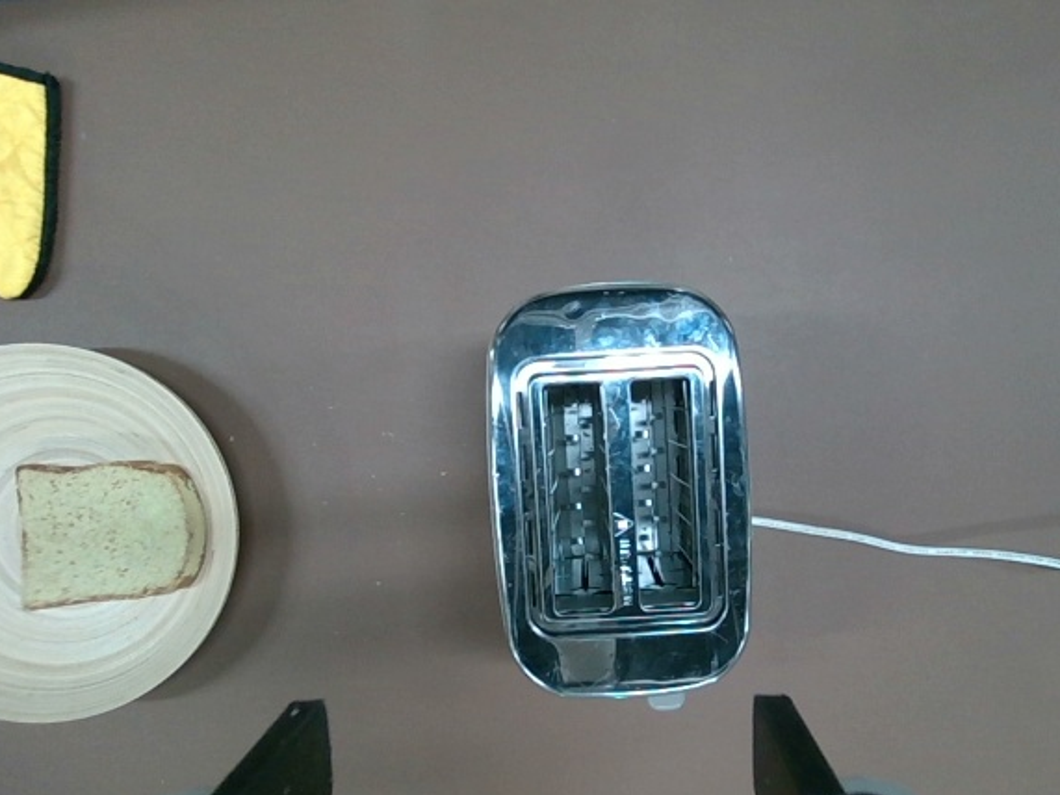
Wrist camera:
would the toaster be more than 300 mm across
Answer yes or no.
No

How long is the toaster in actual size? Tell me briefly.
Maybe 249 mm.

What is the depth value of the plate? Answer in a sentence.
It's about 595 mm away.

